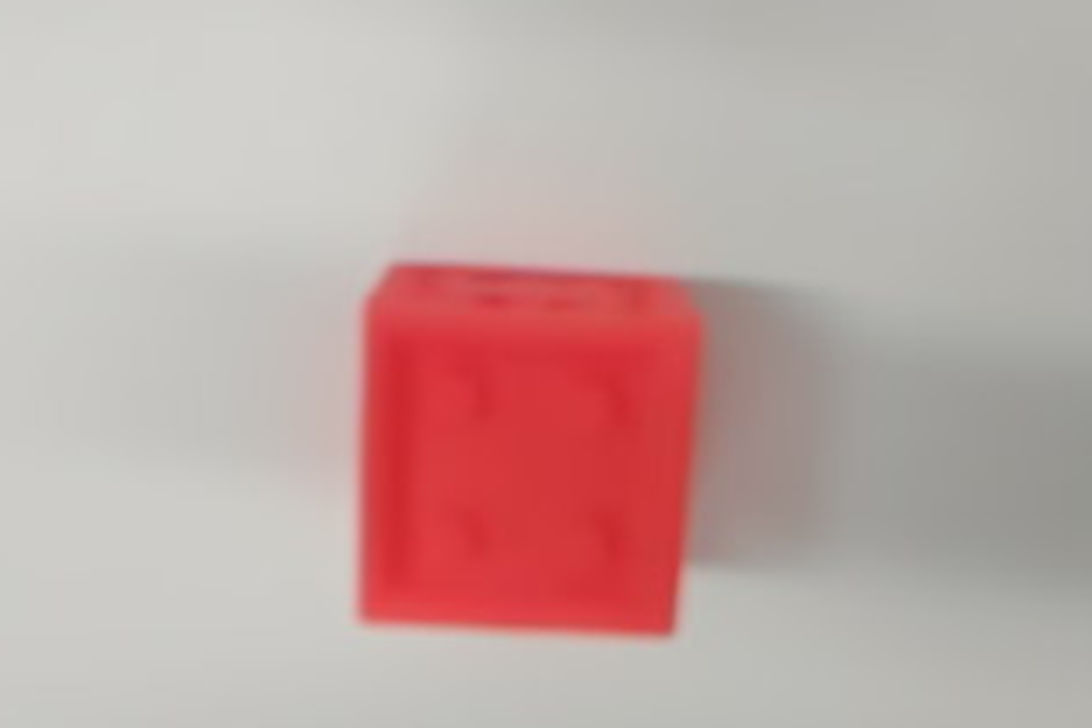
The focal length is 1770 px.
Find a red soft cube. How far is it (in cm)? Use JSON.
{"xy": [530, 418], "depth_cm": 28.3}
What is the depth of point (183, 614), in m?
0.34
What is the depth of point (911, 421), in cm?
33.4
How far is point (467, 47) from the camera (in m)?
0.32
